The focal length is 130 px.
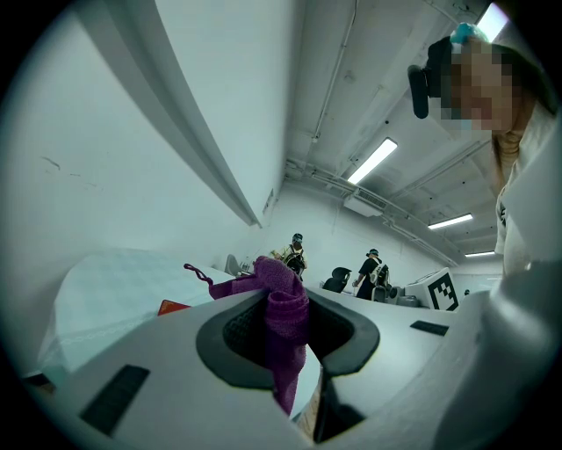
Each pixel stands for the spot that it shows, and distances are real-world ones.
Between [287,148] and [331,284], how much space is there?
2535mm

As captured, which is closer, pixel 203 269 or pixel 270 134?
pixel 203 269

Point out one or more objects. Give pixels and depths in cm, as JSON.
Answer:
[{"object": "cloth", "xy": [283, 316], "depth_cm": 6.9}, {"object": "book", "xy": [173, 308], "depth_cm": 26.8}]

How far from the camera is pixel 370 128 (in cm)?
163.5

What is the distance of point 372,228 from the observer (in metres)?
3.47

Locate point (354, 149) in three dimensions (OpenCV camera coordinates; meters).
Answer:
(1.384, -1.415, 2.162)

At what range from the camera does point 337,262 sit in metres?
3.18

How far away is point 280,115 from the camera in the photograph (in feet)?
4.45

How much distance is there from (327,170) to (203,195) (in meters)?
2.89

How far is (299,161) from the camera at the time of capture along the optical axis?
2761 mm

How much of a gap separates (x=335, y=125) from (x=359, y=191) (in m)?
1.59

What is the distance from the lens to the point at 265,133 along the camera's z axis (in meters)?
1.21

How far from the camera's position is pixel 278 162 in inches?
89.67

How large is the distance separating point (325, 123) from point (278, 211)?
2.24 meters

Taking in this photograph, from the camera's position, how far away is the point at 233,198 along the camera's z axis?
148.1cm

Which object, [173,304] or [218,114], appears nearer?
[173,304]

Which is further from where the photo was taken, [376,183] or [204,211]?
[376,183]

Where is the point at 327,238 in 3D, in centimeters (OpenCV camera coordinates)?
(117.0, 38.8, 332.2)
